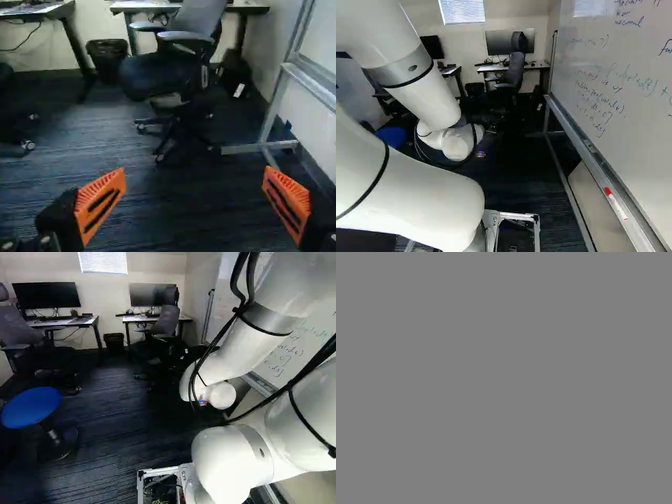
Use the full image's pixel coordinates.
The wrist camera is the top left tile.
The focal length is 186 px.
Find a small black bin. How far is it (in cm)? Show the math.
Pixel: (107, 59)
Edge pixels: (106, 39), (106, 84)
Apparent size = 84 − 39 = 45 px
Real size ≈ 43.9 cm
Depth = focal length × real size ÷ apparent size = 186 × 43.9 ÷ 45 = 181.5 cm
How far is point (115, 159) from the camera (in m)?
1.215
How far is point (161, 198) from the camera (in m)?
1.014
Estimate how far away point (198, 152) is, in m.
1.268
